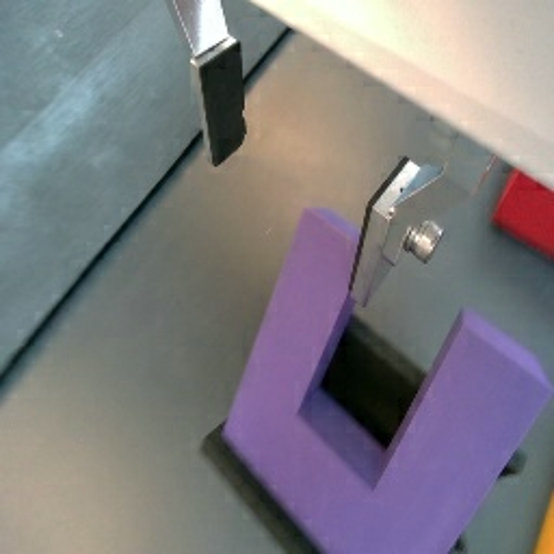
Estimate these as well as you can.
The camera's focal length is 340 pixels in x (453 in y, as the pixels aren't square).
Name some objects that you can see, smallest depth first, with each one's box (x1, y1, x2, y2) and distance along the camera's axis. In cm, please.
purple U-shaped block: [223, 210, 552, 554]; 11.7 cm
red block: [493, 171, 554, 260]; 21.2 cm

